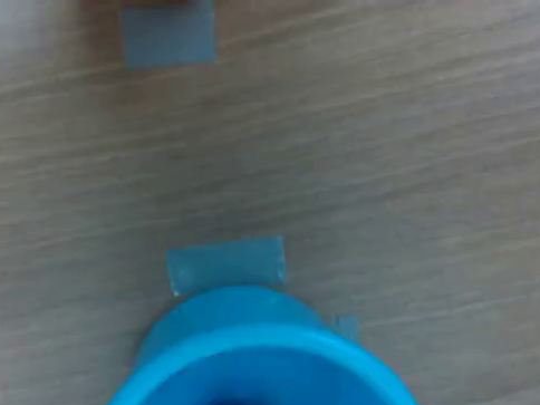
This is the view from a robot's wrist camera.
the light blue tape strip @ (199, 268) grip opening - 0.017 m.
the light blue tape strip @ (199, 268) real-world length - 0.044 m.
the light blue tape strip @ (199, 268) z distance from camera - 0.255 m.
